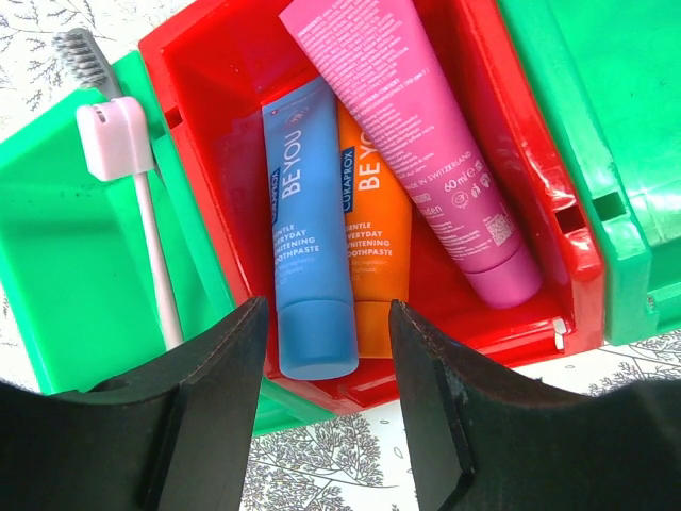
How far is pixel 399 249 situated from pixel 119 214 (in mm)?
185

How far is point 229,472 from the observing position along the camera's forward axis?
96 millimetres

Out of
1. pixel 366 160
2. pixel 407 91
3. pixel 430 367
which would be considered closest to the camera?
pixel 430 367

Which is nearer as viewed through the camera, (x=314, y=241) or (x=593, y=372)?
(x=314, y=241)

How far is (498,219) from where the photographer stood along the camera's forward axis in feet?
0.52

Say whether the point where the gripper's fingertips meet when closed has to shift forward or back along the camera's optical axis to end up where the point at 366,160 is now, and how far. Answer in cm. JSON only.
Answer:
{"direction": "forward", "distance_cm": 3.3}

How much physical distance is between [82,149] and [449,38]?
0.17m

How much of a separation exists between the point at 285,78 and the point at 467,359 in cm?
17.2

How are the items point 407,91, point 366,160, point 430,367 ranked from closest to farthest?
point 430,367, point 407,91, point 366,160

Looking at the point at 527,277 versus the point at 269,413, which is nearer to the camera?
the point at 527,277

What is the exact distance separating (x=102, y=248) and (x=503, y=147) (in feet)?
0.73

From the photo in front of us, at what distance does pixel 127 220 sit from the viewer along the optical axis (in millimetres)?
262

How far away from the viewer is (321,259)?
15.7 centimetres

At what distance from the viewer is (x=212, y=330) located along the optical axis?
109mm

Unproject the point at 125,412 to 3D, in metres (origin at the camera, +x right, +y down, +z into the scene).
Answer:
(-0.024, 0.018, 0.048)

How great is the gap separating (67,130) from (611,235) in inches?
8.35

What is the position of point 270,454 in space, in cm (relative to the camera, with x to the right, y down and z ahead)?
(-3.8, 11.9, 25.4)

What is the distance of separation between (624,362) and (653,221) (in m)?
0.06

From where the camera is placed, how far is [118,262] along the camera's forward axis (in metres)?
0.25

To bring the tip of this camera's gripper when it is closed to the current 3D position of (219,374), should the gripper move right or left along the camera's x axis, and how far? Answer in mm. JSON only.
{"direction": "left", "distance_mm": 22}

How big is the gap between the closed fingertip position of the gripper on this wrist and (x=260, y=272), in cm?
3.4

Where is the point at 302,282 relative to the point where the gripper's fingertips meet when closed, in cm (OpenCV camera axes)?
(-0.9, -1.0, 0.3)

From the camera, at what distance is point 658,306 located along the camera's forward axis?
0.481 feet

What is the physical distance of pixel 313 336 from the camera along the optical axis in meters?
0.14

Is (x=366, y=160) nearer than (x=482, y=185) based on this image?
No

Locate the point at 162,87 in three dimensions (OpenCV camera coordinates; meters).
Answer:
(-0.065, -0.065, 0.158)

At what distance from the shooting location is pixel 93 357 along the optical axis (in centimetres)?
21.8
